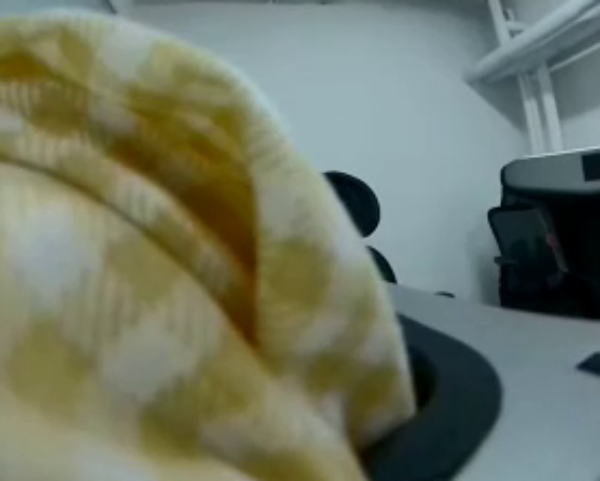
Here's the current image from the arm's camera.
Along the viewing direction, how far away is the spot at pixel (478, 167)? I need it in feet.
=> The camera is 8 ft from the spot at pixel (478, 167).
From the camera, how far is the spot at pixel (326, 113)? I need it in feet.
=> 7 ft.
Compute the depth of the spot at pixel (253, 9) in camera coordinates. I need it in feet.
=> 7 ft from the camera.
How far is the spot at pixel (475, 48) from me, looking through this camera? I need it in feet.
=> Depth: 8 ft.
